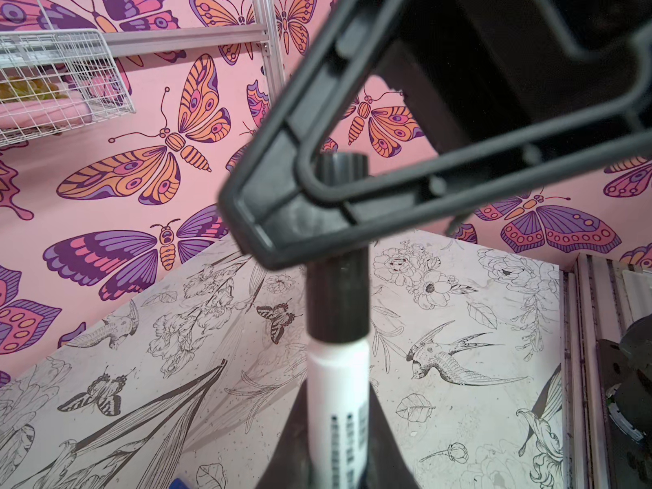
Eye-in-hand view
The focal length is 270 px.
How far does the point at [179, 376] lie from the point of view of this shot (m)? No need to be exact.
It's roughly 0.42 m from the lens.
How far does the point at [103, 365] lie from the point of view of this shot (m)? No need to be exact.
It's roughly 0.45 m from the lens.
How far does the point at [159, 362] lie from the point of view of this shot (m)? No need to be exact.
It's roughly 0.45 m from the lens.
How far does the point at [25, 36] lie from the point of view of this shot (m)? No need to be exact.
It's roughly 0.35 m from the lens.
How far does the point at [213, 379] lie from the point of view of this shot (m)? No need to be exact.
It's roughly 0.41 m from the lens.
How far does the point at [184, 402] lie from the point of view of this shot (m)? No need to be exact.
It's roughly 0.39 m from the lens.
